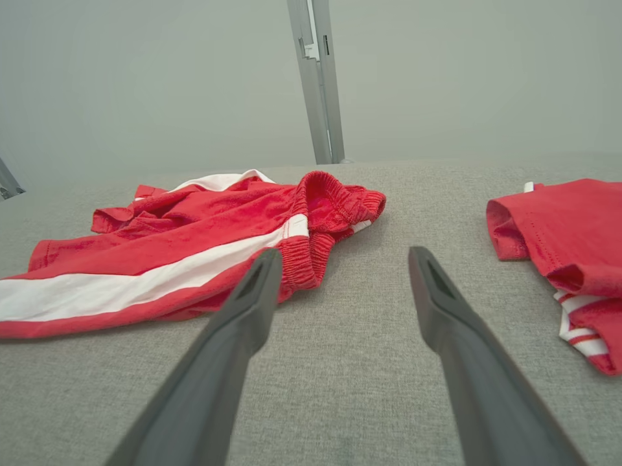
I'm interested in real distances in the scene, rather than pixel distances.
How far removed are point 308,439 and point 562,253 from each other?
206 millimetres

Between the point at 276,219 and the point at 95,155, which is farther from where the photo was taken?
the point at 95,155

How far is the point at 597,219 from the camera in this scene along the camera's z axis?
21.8cm

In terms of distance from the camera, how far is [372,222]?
0.29 meters

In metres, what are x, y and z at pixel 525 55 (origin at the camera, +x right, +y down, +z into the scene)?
(0.372, -0.311, 0.520)

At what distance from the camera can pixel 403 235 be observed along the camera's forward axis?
0.896 ft

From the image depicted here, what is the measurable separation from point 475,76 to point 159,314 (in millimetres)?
632

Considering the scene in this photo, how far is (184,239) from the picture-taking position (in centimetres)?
28.3

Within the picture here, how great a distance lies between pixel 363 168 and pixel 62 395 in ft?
1.17

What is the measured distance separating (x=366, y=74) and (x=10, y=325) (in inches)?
24.82

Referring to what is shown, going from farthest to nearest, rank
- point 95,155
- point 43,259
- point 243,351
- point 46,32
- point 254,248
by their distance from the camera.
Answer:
point 95,155 > point 46,32 > point 43,259 > point 254,248 > point 243,351

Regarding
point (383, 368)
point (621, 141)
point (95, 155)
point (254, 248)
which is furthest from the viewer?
point (95, 155)

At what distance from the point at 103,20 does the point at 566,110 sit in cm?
92.8

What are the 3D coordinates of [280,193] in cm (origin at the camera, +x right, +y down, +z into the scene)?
(-2.7, -3.5, 28.5)

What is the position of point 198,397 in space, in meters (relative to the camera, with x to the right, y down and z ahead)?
(-0.022, 0.032, 0.063)

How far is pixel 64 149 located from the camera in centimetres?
88.1

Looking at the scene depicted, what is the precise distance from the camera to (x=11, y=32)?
0.72 metres

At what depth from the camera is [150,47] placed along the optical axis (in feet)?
2.19

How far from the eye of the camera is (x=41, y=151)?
906 millimetres

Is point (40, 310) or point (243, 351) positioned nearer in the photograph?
point (243, 351)

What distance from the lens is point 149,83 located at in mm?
717

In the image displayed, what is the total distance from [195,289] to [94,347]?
0.08 metres

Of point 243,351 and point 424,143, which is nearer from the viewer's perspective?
point 243,351
